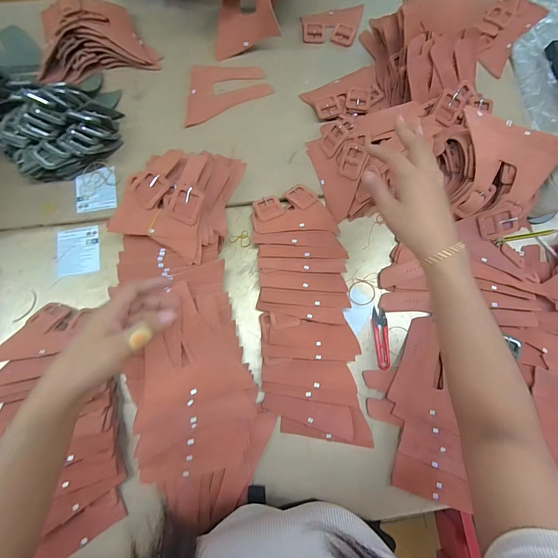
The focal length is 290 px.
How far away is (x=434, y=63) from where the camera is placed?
516mm

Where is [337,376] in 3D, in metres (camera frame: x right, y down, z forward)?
(0.090, 0.150, 0.452)

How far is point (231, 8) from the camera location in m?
0.55

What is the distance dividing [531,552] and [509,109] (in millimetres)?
725

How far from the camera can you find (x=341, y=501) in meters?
0.45

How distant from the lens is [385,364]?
481mm

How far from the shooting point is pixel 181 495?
1.346 feet

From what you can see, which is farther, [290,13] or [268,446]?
[290,13]

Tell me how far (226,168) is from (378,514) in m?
0.60

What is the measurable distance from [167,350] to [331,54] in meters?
0.66

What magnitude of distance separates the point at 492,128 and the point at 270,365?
1.669 ft

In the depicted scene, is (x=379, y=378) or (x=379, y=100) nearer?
(x=379, y=378)

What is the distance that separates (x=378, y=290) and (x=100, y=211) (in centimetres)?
51.5

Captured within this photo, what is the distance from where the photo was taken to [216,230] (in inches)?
18.32

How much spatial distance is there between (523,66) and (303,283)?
659 millimetres

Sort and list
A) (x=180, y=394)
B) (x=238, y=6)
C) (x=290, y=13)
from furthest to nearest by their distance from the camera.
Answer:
1. (x=290, y=13)
2. (x=238, y=6)
3. (x=180, y=394)

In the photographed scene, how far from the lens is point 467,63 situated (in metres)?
0.53

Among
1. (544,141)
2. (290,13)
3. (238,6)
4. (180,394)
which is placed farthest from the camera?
(290,13)

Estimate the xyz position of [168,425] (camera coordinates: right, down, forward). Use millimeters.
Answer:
(-148, 196, 395)

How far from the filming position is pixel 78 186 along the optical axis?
53.4 cm

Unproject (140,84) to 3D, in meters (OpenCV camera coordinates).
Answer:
(-0.277, -0.390, 0.588)

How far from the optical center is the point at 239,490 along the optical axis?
1.395ft

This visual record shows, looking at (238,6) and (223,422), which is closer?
(223,422)
